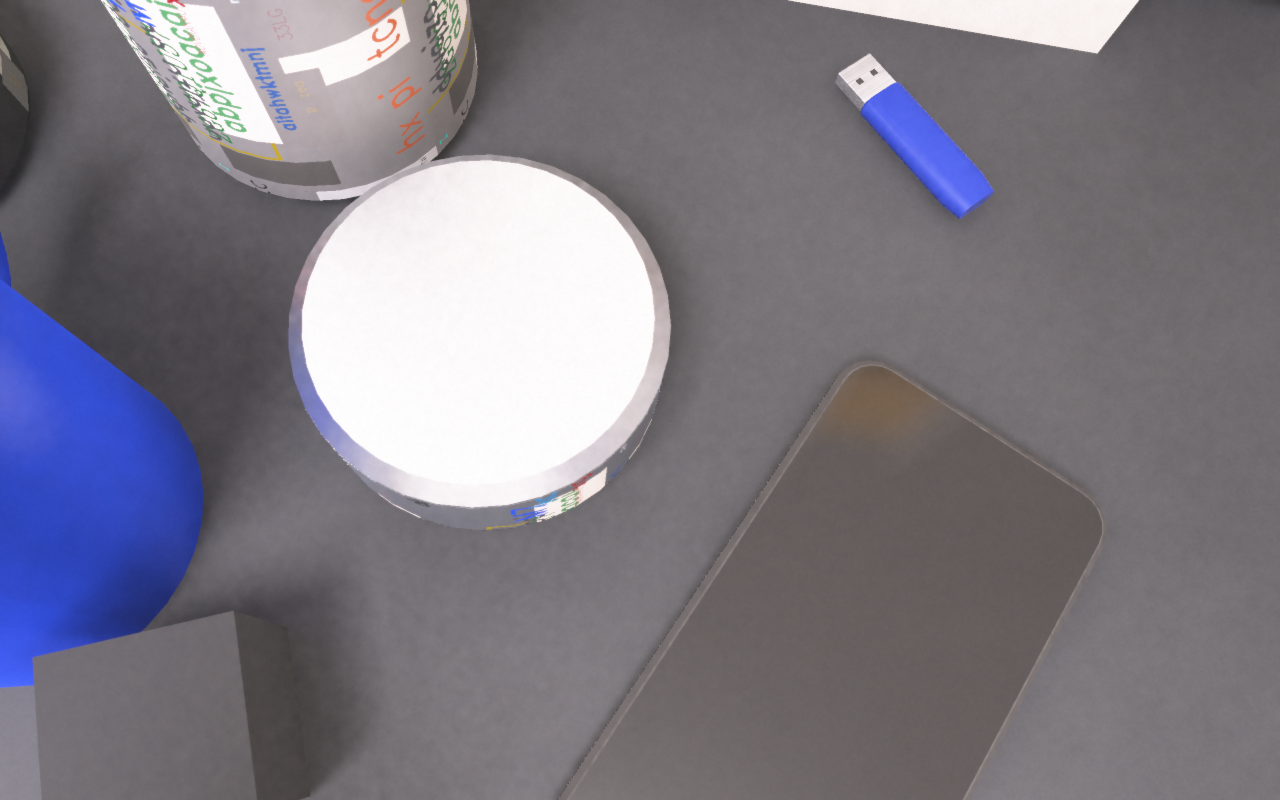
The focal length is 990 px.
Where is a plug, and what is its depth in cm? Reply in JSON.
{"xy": [915, 137], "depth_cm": 27.1}
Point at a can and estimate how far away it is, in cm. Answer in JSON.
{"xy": [481, 340], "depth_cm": 21.7}
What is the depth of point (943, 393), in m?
0.26
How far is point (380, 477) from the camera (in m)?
0.21
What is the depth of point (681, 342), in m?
0.26
